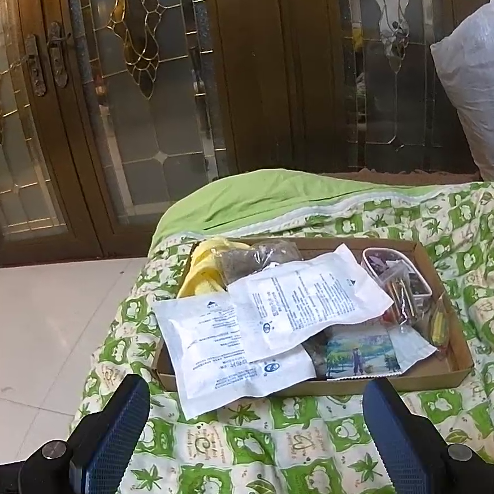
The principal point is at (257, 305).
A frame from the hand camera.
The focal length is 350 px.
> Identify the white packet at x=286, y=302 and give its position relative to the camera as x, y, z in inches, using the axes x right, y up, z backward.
1.3, -0.2, -13.3
